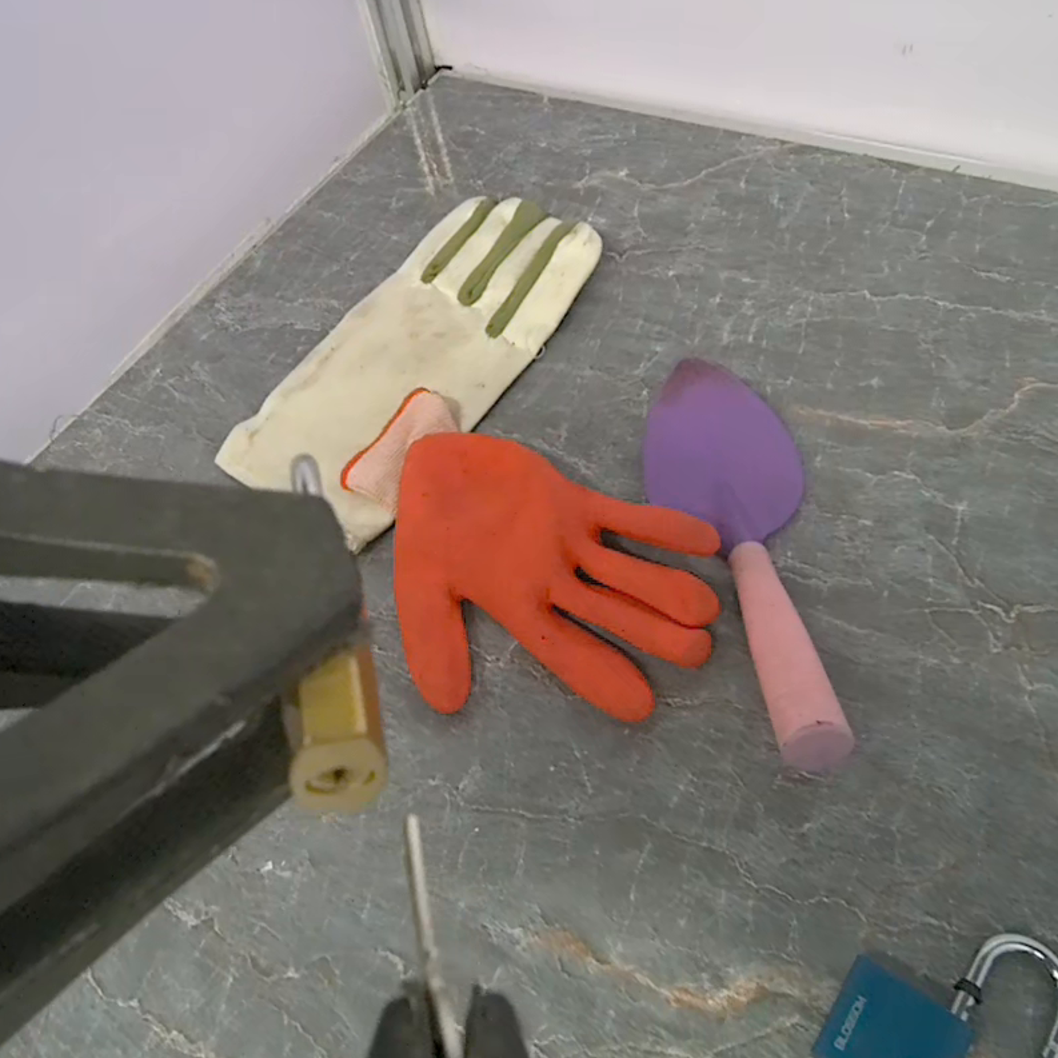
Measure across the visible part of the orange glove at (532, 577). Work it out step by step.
Physical size: about 14.6 cm
Opposite edges: (395, 570), (709, 586)
Size in the image = sqrt((709 - 395)^2 + (586 - 570)^2) = 314 px
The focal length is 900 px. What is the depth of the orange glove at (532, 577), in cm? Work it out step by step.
Distance = focal length * physical size / size in the image = 900 * 14.6 / 314 = 41.8 cm
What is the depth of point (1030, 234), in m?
0.48
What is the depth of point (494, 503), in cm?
44.1
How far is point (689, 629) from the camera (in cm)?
38.2
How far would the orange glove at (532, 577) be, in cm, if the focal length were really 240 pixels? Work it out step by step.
Distance = focal length * physical size / size in the image = 240 * 14.6 / 314 = 11.2 cm
